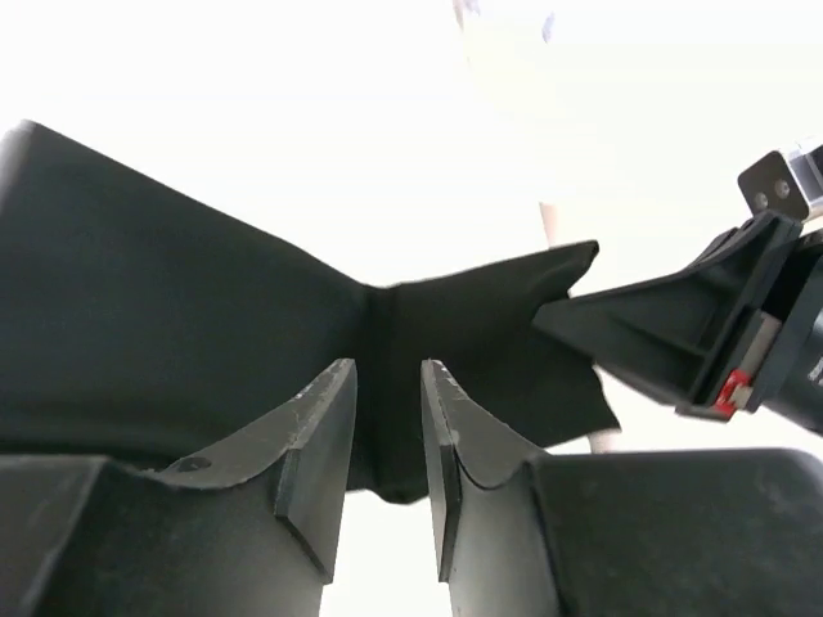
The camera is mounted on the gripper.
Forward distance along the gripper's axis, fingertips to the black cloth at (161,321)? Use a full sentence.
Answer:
To be level with the black cloth at (161,321), the gripper must still advance 71 mm.
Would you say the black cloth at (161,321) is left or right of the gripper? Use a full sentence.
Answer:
The lateral correction needed for the black cloth at (161,321) is to the left.
